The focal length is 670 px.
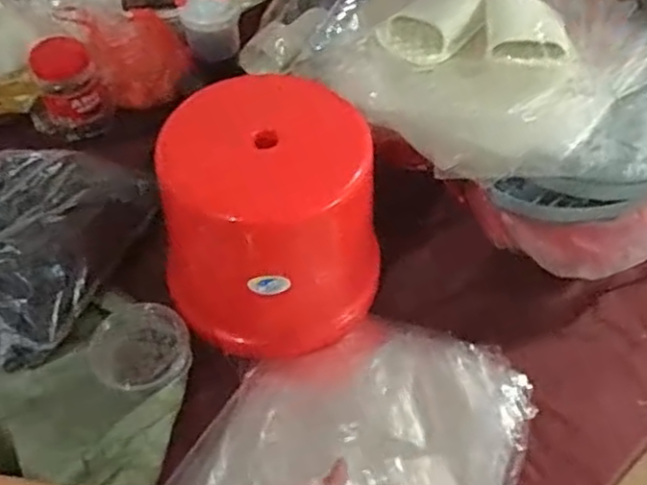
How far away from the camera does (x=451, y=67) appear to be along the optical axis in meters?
0.81

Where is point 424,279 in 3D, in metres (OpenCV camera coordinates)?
(0.144, 0.054, 0.952)

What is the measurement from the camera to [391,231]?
3.277 ft

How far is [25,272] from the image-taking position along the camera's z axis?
78.0 centimetres

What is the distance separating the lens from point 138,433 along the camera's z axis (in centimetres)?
75.2

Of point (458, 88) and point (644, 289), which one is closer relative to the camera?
point (458, 88)

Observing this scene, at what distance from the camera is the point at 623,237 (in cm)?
84.0

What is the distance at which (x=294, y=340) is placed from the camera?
841 mm

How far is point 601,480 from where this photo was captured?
0.76 meters

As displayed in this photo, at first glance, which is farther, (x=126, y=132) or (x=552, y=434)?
(x=126, y=132)

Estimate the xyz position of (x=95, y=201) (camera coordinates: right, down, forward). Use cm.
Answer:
(-29.9, -5.4, 88.1)

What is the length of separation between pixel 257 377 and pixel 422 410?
0.21m

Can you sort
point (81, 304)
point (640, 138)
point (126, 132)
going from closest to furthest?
point (640, 138) → point (81, 304) → point (126, 132)

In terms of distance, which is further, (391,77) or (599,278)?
(599,278)

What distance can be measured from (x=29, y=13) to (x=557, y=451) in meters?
1.08

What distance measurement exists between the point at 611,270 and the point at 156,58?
73.9cm

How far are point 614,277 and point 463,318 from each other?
0.21 meters

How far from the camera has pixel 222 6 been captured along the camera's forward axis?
1036mm

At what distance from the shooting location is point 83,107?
40.16 inches

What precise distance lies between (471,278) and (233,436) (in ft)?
1.28

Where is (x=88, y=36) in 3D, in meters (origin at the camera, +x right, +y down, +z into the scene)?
(-0.366, -0.321, 1.051)

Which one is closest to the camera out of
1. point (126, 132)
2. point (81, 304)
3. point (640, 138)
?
point (640, 138)

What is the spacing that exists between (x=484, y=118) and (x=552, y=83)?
0.320 ft
